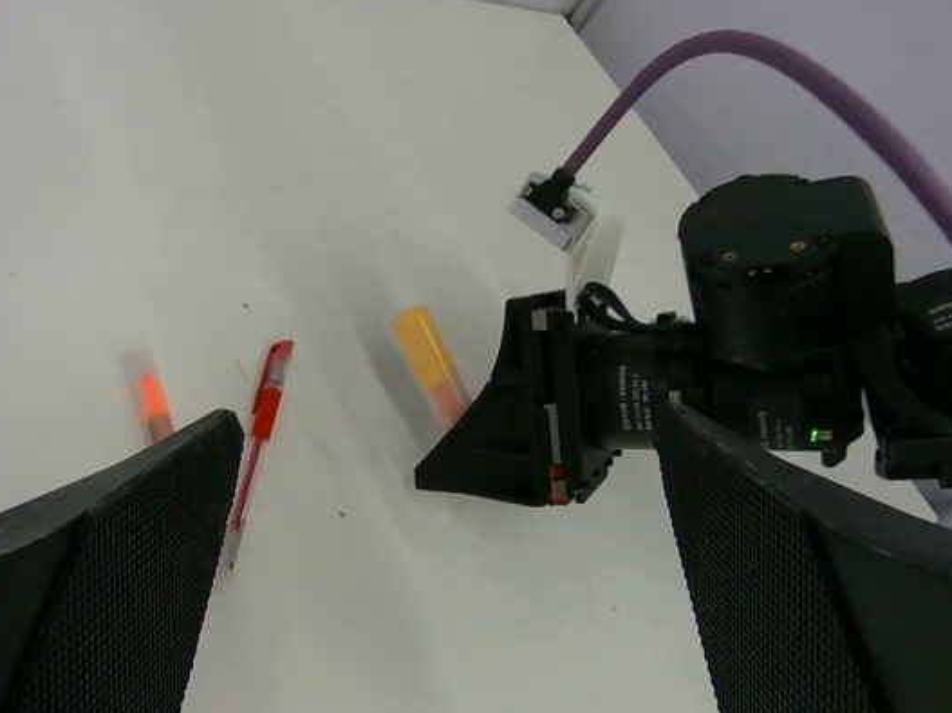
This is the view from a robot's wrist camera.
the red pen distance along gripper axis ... 139mm.
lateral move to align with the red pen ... 99mm to the left.
